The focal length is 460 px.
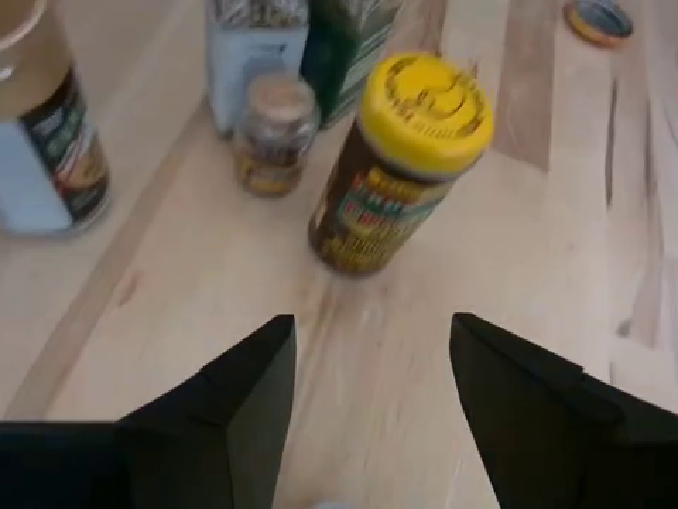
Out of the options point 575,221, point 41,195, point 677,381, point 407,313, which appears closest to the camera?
point 41,195

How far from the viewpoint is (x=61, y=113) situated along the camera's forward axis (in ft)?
0.545

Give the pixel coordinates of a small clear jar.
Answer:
[274, 130]

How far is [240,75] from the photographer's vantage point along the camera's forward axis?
0.783 ft

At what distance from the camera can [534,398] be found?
0.069 metres

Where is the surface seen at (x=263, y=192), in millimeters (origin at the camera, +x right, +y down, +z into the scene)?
(-44, -36, 265)

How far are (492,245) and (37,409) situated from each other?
0.916 ft

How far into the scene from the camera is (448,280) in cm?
29.3

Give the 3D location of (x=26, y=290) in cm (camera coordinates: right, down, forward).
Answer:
(-15.3, 1.8, 21.4)

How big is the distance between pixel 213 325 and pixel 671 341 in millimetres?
313

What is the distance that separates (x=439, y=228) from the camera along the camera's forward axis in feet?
1.021

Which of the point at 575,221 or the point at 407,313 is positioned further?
the point at 575,221

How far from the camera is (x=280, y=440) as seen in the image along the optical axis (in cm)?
8.7

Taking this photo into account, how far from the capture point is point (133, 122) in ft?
0.912

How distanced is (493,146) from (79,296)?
307 mm

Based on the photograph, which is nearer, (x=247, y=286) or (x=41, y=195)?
(x=41, y=195)

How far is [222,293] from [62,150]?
4.05 inches

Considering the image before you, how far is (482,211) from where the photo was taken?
331 mm
